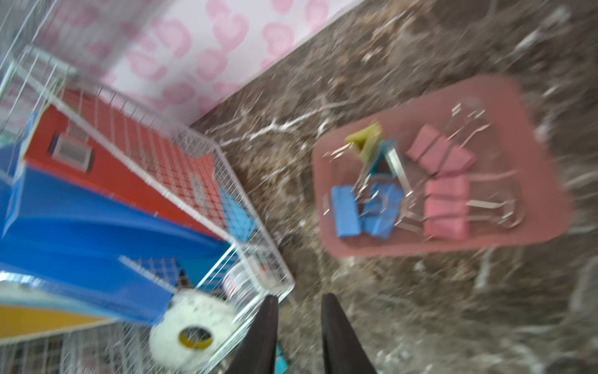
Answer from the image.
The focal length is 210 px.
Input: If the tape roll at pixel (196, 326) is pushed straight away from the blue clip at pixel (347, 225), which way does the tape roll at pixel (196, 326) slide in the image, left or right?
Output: left
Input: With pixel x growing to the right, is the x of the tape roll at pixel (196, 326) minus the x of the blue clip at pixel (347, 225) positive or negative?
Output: negative
